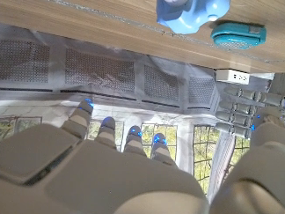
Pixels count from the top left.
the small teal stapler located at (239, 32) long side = 9.0 cm
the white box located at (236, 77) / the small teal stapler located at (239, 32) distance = 56.6 cm
